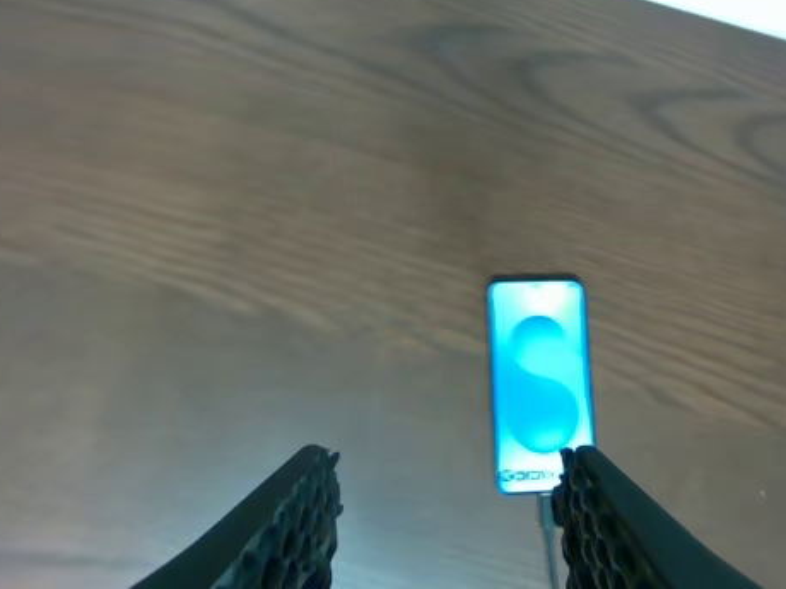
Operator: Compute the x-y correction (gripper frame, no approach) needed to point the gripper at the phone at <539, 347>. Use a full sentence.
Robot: In the tool frame, pointing the fingers straight at the phone at <539, 347> calls for a shift of 7cm right and 16cm down.
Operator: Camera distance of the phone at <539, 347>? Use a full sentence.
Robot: The depth of the phone at <539, 347> is 42cm.
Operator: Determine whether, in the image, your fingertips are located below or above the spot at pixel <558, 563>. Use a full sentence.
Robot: In the image, the fingertips are above the spot at pixel <558, 563>.
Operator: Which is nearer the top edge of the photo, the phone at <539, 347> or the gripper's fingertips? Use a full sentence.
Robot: The phone at <539, 347> is nearer the top of the photo than the gripper's fingertips.
